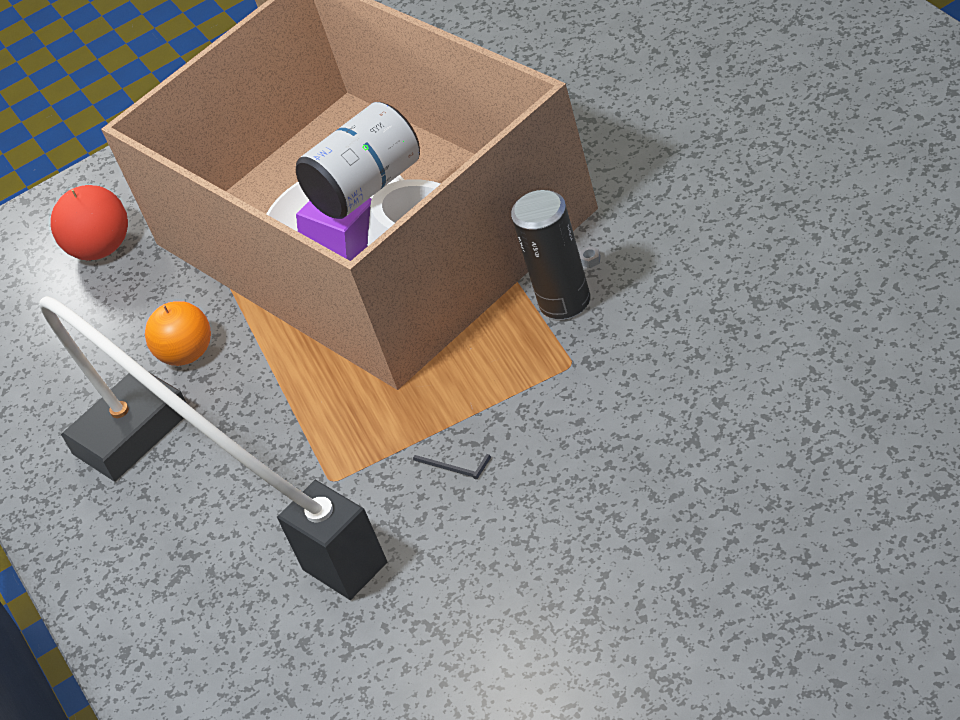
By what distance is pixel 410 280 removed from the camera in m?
1.911

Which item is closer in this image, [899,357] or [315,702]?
[315,702]

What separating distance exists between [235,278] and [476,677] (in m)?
0.584

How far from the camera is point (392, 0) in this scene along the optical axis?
241.8 cm

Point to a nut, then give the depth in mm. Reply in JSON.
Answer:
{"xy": [592, 254], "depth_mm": 2027}

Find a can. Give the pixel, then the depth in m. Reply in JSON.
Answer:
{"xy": [357, 160], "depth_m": 1.958}

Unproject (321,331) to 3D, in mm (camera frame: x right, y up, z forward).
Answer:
(-160, 29, 2010)

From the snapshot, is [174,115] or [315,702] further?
[174,115]

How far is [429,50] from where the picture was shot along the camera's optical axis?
209.6 cm

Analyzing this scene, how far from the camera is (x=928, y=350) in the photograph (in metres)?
1.839

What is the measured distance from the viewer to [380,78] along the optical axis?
222.2cm

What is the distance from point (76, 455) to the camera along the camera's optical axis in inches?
78.70

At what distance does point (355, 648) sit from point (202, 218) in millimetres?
521

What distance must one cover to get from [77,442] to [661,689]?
0.662 metres

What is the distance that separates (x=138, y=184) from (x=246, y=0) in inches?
62.54

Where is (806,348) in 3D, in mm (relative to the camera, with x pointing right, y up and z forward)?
(308, 11, 1876)

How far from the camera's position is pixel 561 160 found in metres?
2.000

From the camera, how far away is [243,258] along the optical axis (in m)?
2.033

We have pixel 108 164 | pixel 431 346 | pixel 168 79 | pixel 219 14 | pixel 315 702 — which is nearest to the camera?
pixel 315 702
